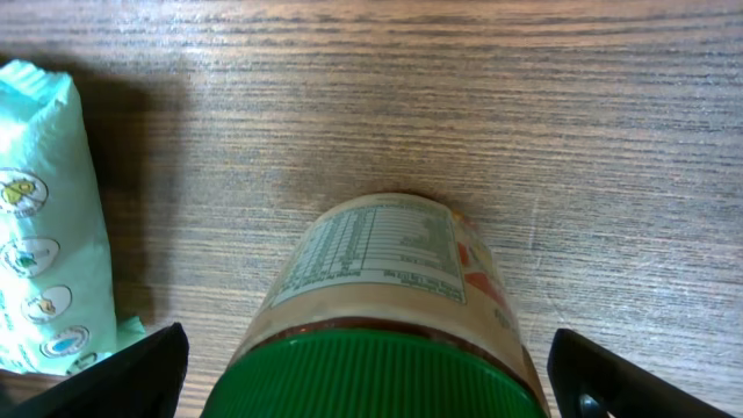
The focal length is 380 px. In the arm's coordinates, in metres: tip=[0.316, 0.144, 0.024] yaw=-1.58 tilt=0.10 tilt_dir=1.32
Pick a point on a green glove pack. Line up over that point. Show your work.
Green glove pack: pixel (60, 336)
Spot straight below the gripper: (378, 269)
Gap right in the picture ≈ -0.097 m
Gap up in the picture ≈ -0.014 m
Picture right, in the arm's axes = (cos(yaw), sin(yaw)) = (cos(-1.58), sin(-1.58)) = (-0.009, -1.000)
Picture up, in the arm's axes = (-sin(yaw), cos(yaw)) = (1.000, -0.009)
Move = gap right · picture right + gap up · picture up = -0.097 · (-0.009, -1.000) + (-0.014) · (1.000, -0.009) = (-0.013, 0.097) m
Goal = tip + move = (0.316, 0.144) + (-0.013, 0.097) = (0.303, 0.241) m
Distance to move = √((-0.013)² + 0.097²) = 0.098 m
Lined up to begin with (within 0.02 m)? 0.098 ≥ 0.02, so no
